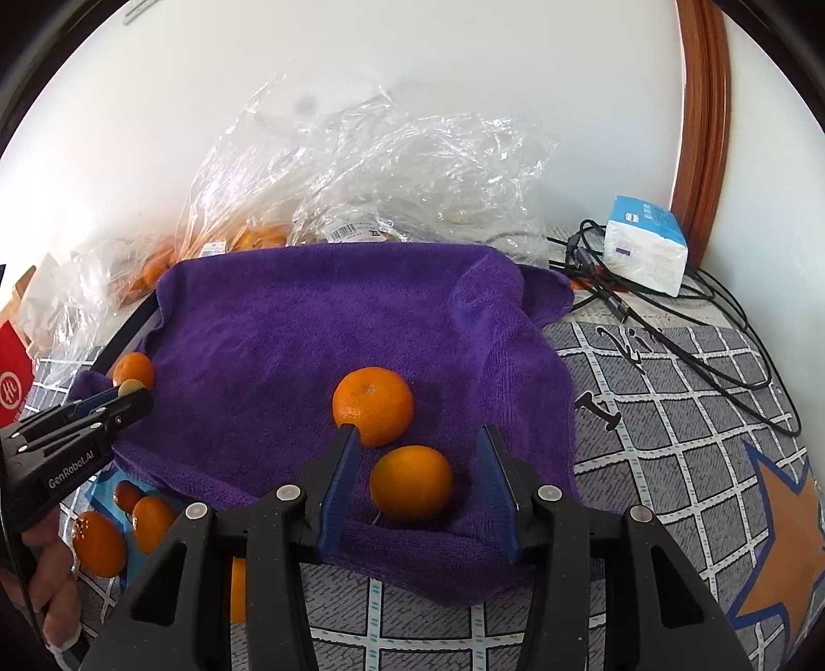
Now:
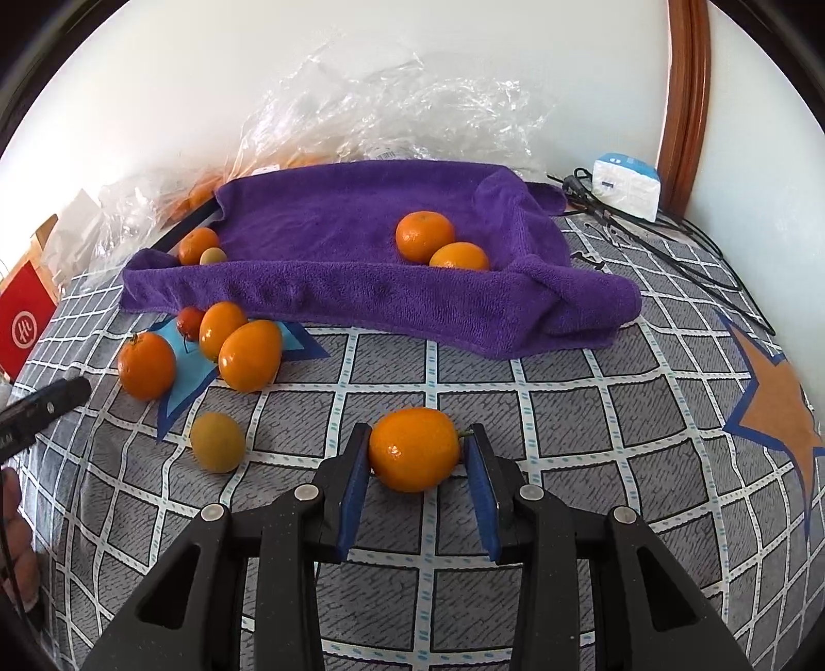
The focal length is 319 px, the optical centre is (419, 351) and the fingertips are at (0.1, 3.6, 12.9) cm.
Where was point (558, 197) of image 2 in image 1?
[562, 288]
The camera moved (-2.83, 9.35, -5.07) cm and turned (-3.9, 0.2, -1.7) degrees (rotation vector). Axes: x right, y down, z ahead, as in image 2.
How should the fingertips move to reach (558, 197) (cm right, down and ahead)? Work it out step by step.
In image 1: (562, 288)
Lens distortion: too large to triangulate
Depth ≈ 26.2 cm
Right of the camera ≈ 13.5 cm
Down from the camera ≈ -14.9 cm
From the fingertips = (right, down, depth) − fingertips = (13.5, -14.9, 26.2) − (0.1, 3.6, 12.9) = (13.4, -18.5, 13.3) cm
Between the fingers? no
